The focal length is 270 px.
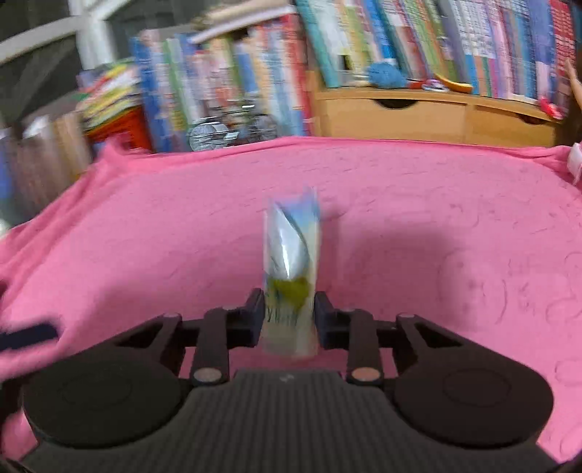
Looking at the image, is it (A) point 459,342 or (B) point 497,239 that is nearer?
(A) point 459,342

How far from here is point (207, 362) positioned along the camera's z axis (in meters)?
0.061

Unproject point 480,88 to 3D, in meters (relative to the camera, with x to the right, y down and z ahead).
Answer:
(0.315, -0.235, 0.312)

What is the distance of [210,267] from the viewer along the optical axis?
22.6cm

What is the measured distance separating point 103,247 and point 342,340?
1.069ft

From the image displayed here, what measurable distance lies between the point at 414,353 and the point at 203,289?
179 mm

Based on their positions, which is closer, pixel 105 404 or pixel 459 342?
pixel 105 404

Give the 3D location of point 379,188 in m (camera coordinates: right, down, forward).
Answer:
(0.099, -0.047, 0.278)

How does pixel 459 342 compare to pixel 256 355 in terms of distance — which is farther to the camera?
pixel 256 355

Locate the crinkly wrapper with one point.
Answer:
(293, 255)

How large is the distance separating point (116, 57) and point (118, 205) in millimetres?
726

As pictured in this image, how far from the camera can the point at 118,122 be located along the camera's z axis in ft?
1.644

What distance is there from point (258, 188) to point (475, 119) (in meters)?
0.370

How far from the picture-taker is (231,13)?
38.0cm

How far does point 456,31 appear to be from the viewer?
10.76 inches

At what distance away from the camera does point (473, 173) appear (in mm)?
271

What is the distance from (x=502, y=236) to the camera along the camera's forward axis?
0.609 feet

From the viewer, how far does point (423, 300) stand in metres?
0.163
